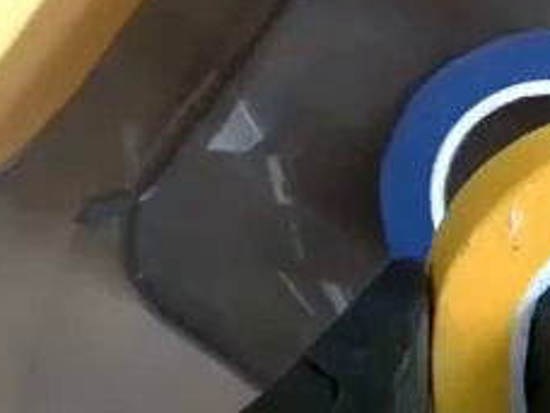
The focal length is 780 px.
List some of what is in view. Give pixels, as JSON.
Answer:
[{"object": "blue tape roll", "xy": [519, 114]}]

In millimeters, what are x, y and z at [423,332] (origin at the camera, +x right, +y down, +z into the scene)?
(17, 14, 86)

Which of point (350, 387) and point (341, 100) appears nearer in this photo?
point (350, 387)

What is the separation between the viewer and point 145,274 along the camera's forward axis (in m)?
0.183

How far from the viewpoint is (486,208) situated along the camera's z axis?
0.305 feet

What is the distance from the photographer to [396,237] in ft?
0.548

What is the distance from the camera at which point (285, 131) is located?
174 millimetres

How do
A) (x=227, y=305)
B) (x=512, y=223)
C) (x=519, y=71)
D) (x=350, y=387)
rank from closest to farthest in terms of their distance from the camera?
(x=350, y=387), (x=512, y=223), (x=519, y=71), (x=227, y=305)

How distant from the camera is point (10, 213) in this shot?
0.186 m

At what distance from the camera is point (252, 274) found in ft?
0.590

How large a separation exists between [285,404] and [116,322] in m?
0.125

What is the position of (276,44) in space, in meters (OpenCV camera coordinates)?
(0.001, -0.035, 0.171)

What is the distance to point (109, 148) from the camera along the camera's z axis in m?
0.179

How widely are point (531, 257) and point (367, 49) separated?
89 mm

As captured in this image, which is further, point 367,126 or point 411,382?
point 367,126

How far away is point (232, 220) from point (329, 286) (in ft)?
0.085

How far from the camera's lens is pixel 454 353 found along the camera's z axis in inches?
3.64

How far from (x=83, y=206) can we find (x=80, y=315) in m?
0.025
